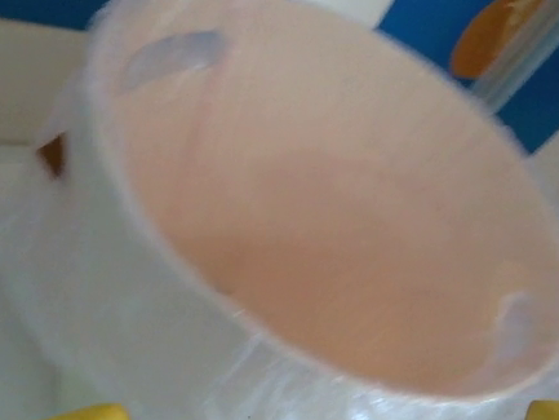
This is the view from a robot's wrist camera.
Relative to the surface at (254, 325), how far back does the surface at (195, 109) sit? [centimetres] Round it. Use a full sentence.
Seen from the camera, the surface at (195, 109) lies further off than the surface at (254, 325) by about 19 centimetres.
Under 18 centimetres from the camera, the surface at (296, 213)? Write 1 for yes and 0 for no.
0
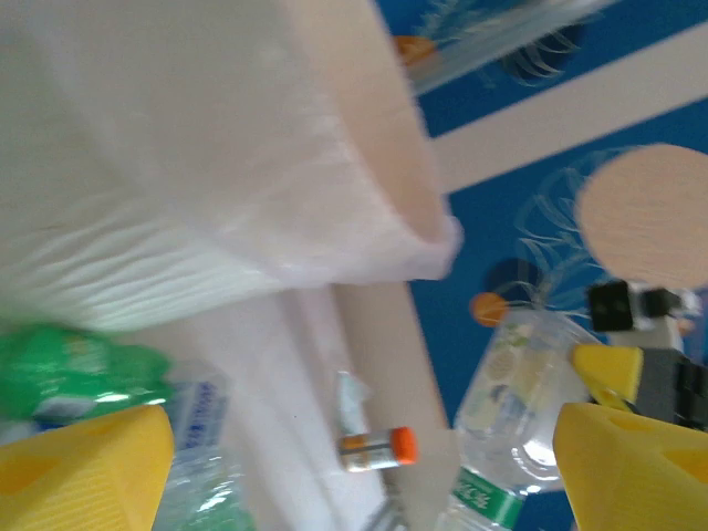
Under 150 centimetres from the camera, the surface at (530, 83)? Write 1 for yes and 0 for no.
1
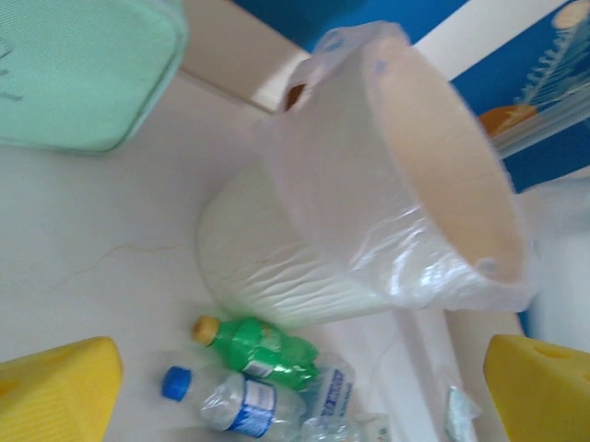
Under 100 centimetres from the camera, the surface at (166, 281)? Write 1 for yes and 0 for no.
1
